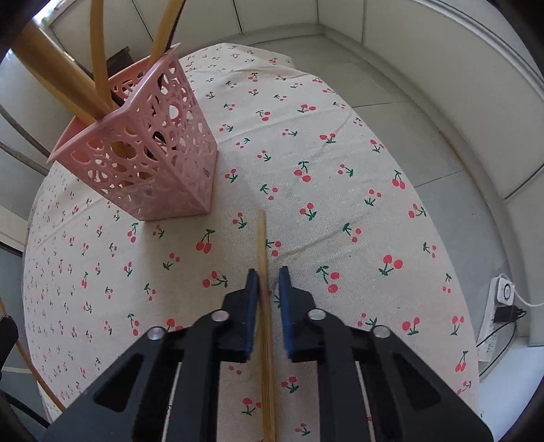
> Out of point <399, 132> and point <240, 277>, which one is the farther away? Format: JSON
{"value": "point <399, 132>"}
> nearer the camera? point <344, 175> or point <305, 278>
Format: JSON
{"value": "point <305, 278>"}
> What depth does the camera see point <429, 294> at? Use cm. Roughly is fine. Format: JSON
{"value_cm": 10}
